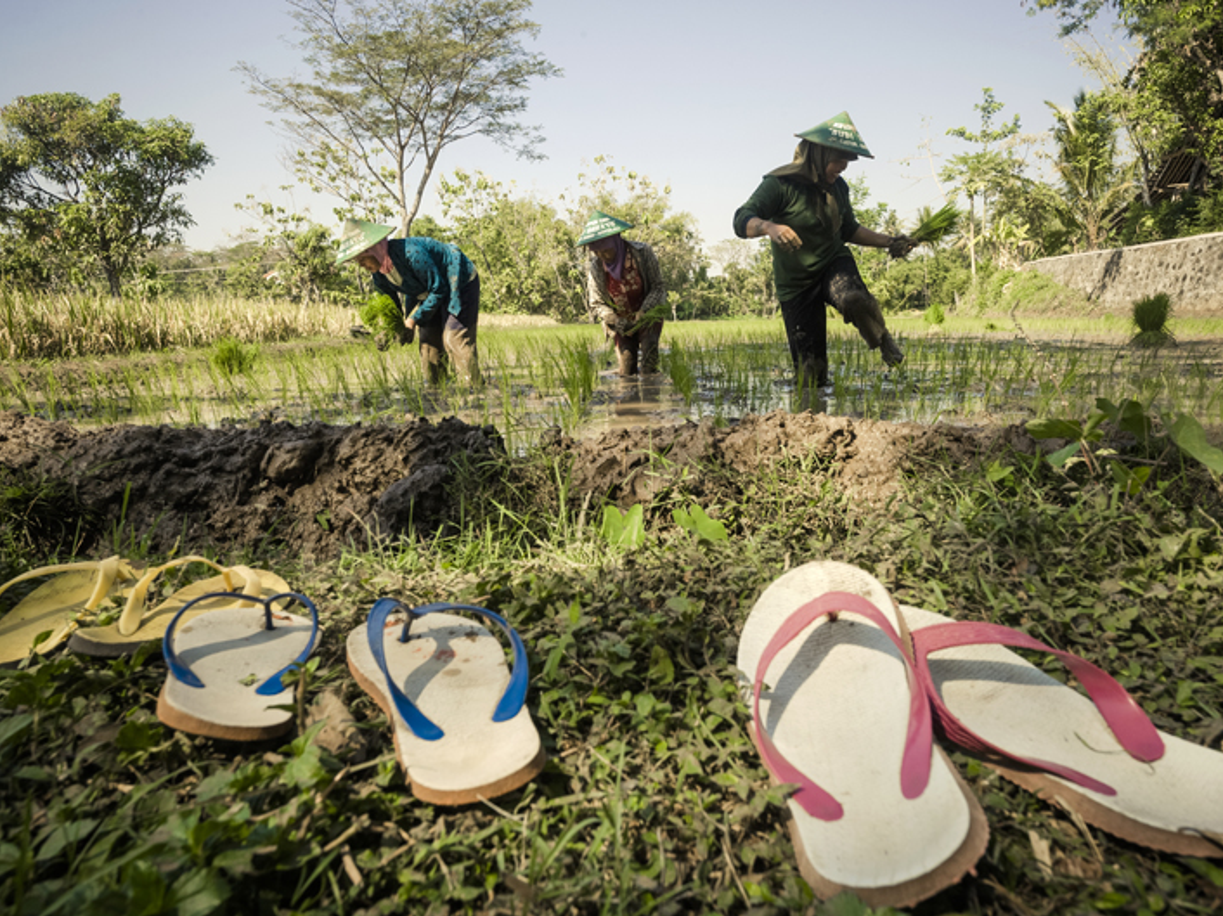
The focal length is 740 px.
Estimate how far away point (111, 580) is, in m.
0.603
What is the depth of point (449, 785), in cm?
40.3
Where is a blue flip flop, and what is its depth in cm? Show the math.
Pixel: (449, 698)
Edge pixels: (383, 599), (510, 790)
Apparent span = √((510 − 383)² + (790 − 599)²) = 229 px
Real span ≈ 14.3 cm
Distance from the camera = focal length × real span / apparent span = 740 × 14.3 / 229 = 46.2 cm
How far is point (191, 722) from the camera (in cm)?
44.0
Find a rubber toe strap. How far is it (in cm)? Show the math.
Pixel: (1081, 669)
Edge pixels: (915, 646), (1164, 748)
Apparent span = √((1164 − 915)² + (748 − 646)²) = 269 px
Real span ≈ 15.7 cm
Distance from the camera = focal length × real span / apparent span = 740 × 15.7 / 269 = 43.2 cm
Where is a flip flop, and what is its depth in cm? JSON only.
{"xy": [1088, 741], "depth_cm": 42.9}
